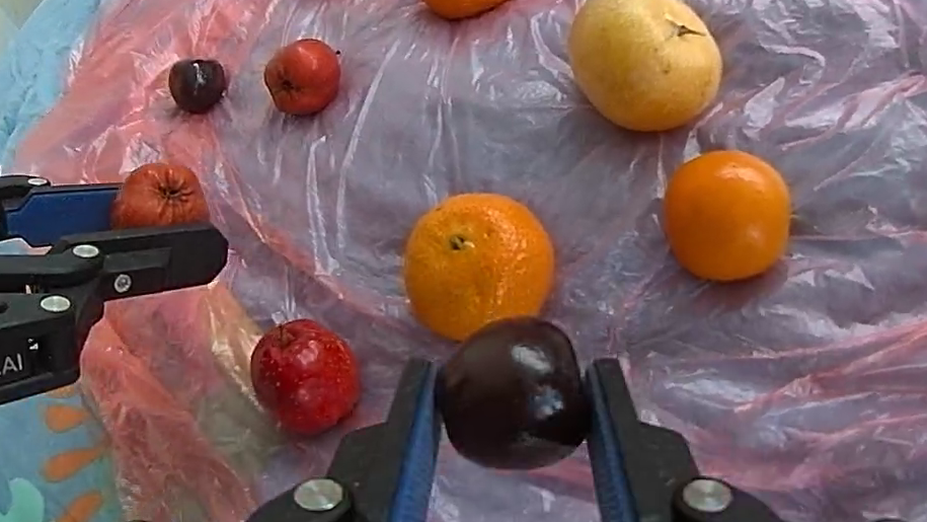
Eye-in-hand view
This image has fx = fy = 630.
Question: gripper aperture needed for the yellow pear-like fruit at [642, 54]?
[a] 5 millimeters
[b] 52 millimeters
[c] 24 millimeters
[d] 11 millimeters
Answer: b

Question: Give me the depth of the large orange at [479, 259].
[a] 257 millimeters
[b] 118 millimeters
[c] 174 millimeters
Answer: c

